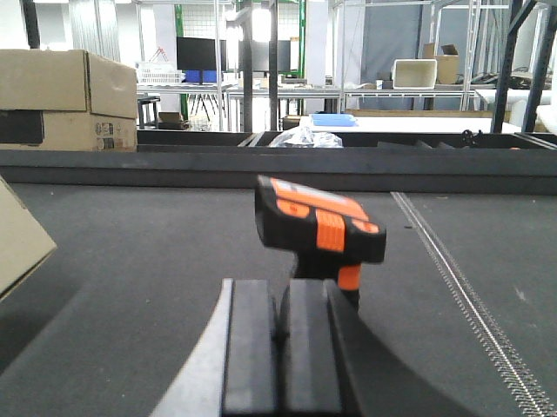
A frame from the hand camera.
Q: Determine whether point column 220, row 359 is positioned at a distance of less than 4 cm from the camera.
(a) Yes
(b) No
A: b
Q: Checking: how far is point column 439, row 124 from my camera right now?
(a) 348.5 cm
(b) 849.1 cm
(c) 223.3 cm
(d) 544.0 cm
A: c
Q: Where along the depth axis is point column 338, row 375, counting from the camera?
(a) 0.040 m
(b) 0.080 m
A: b
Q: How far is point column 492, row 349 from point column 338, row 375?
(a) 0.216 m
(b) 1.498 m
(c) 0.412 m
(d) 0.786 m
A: c
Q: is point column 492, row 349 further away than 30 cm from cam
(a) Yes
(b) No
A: a
